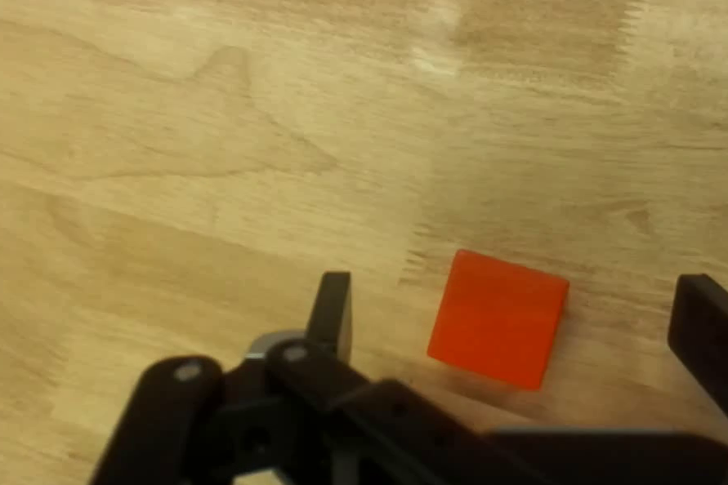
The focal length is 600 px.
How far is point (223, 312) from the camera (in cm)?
21.0
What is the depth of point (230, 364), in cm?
20.7
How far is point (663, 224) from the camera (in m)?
0.192
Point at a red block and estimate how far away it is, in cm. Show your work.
Pixel: (499, 320)
Edges: (441, 303), (555, 338)
Size in the image = √((555 - 441)² + (338 - 303)²) = 119 px
Physical size ≈ 3.3 cm
Distance = focal length × physical size / size in the image = 600 × 3.3 / 119 = 16.6 cm
